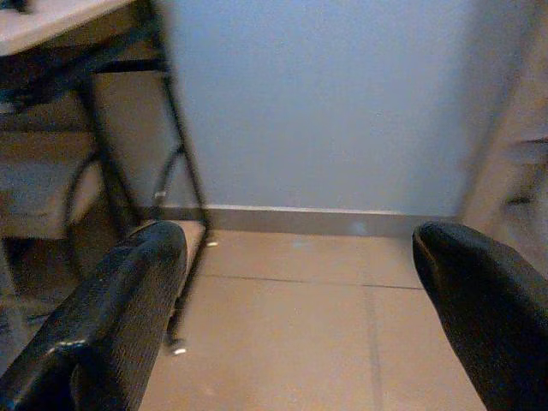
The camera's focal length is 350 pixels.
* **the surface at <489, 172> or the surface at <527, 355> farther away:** surface at <489, 172>
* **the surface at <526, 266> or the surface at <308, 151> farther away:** surface at <308, 151>
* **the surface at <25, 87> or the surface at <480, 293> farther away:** surface at <25, 87>
